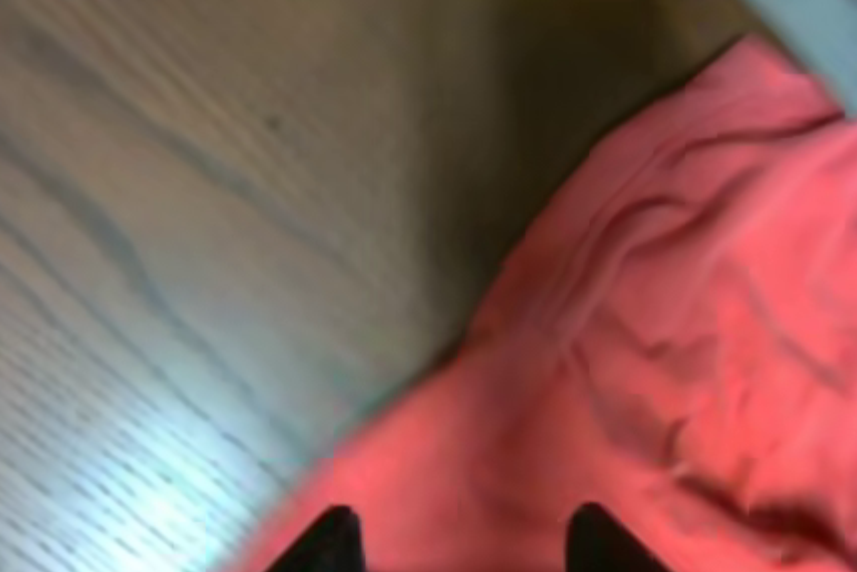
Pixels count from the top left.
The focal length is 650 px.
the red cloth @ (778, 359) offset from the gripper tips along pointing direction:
20 centimetres
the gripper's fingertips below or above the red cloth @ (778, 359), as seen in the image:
Below
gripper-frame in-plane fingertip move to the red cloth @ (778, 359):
15 centimetres right, 9 centimetres down
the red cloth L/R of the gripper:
Right
